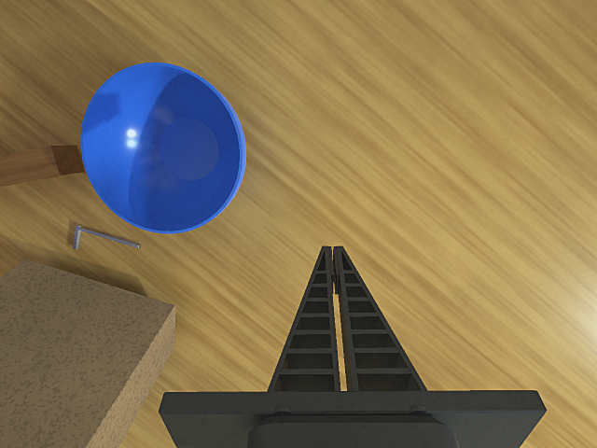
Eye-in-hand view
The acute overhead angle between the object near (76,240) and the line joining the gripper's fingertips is 17 deg.
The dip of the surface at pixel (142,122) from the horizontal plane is 43 deg.
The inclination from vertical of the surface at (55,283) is 22 deg.
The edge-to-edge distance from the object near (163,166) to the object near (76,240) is 3.9 cm.
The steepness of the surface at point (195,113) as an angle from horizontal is 34 deg.
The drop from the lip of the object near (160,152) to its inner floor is 4.0 cm.
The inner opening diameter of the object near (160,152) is 8.7 cm.
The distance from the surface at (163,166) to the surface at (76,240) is 8.4 cm.
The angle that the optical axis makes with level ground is 76 deg.
